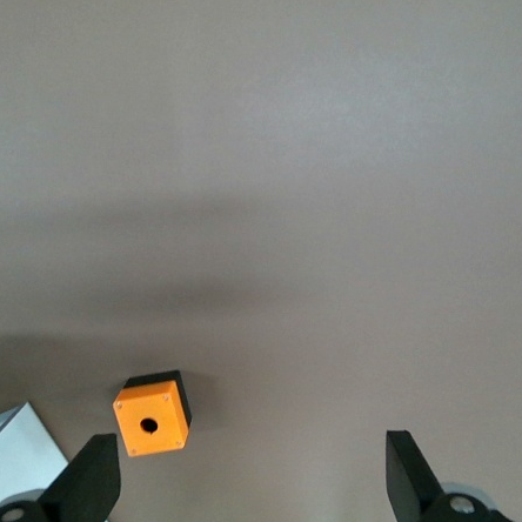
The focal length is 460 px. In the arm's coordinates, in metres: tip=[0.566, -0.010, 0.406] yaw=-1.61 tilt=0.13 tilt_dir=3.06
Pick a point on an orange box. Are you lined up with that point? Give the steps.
Orange box: pixel (153, 413)
Where the gripper would land: (272, 241)
Gap right in the picture ~ -0.147 m
Gap up in the picture ~ -0.200 m
Picture right, in the arm's axes = (cos(yaw), sin(yaw)) = (cos(-1.61), sin(-1.61)) = (-0.039, -0.999)
Picture up, in the arm's axes = (-sin(yaw), cos(yaw)) = (0.999, -0.039)
Move = gap right * picture right + gap up * picture up = -0.147 * (-0.039, -0.999) + (-0.200) * (0.999, -0.039) = (-0.194, 0.155) m
New position = tip + move = (0.566, -0.010) + (-0.194, 0.155) = (0.372, 0.145) m
Length of the move = sqrt((-0.194)**2 + 0.155**2) = 0.248 m
Lined up (within 0.02 m)? 0.248 >= 0.02, so no
